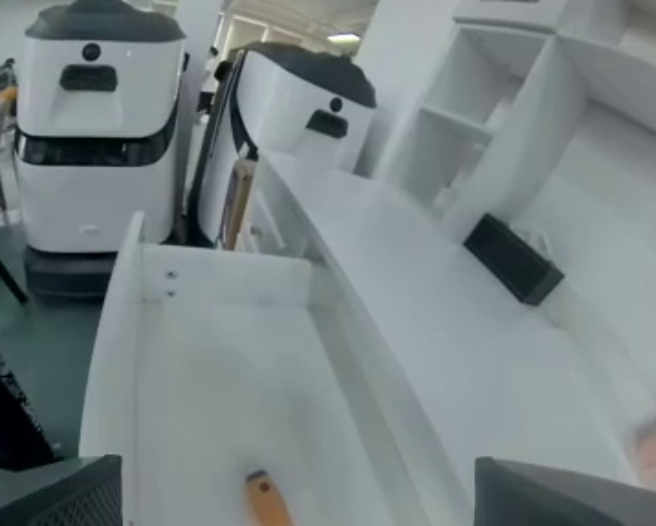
farther of the point at [149, 345] and the black tissue box - The black tissue box
camera-to-point at [292, 79] distance - 895 mm
